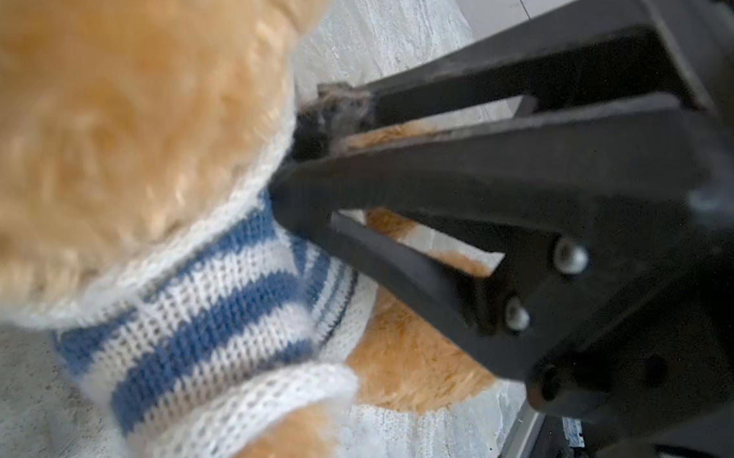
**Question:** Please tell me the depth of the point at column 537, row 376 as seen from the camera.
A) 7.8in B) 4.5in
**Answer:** B

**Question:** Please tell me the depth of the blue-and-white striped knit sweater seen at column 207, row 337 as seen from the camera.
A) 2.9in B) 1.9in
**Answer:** A

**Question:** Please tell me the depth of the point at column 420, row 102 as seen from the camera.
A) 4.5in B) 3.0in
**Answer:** A

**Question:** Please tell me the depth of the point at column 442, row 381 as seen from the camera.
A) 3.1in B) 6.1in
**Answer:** B

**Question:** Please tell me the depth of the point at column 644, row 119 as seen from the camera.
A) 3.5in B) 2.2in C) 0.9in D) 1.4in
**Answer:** A

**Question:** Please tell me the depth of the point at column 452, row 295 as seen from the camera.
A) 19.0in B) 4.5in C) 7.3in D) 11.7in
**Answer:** B

